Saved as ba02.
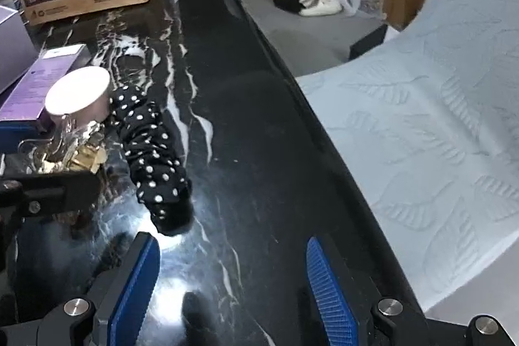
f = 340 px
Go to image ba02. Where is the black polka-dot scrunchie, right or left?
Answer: left
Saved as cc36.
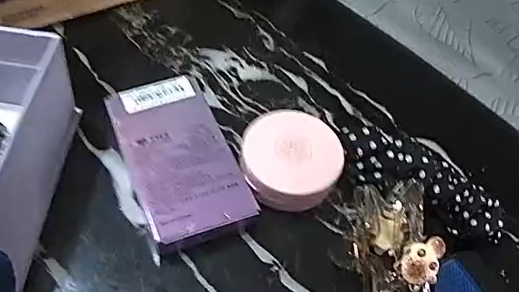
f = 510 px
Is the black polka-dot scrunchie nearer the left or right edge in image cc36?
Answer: right
